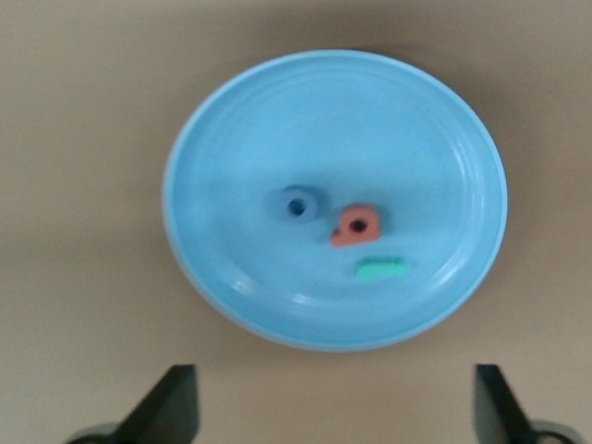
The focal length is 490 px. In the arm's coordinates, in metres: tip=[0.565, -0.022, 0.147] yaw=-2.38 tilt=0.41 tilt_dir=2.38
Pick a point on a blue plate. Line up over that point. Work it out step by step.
Blue plate: pixel (348, 128)
Where the gripper would land: (344, 176)
Gap right in the picture ≈ 0.003 m
Gap up in the picture ≈ 0.030 m
Picture right, in the arm's axes = (cos(yaw), sin(yaw)) = (cos(-2.38), sin(-2.38)) = (-0.724, -0.690)
Picture up, in the arm's axes = (-sin(yaw), cos(yaw)) = (0.690, -0.724)
Move = gap right × picture right + gap up × picture up = 0.003 × (-0.724, -0.690) + 0.030 × (0.690, -0.724) = (0.019, -0.024) m
New position = tip + move = (0.565, -0.022) + (0.019, -0.024) = (0.584, -0.046) m
Length of the move = √(0.019² + (-0.024)²) = 0.031 m
Lined up to begin with (within 0.02 m)? 0.031 ≥ 0.02, so no
